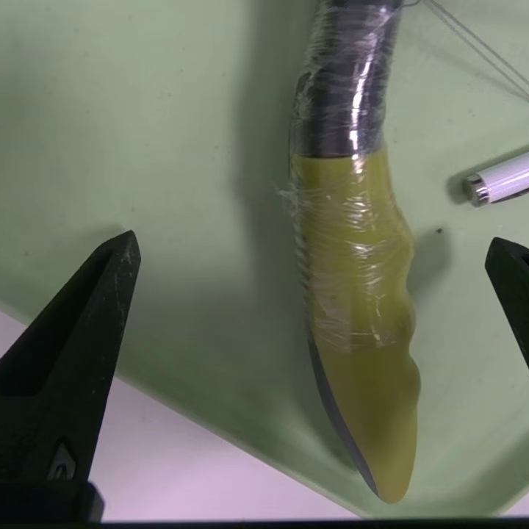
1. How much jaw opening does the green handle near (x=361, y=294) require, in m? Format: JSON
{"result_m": 0.026}
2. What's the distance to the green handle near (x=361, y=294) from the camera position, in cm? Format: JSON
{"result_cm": 11.2}
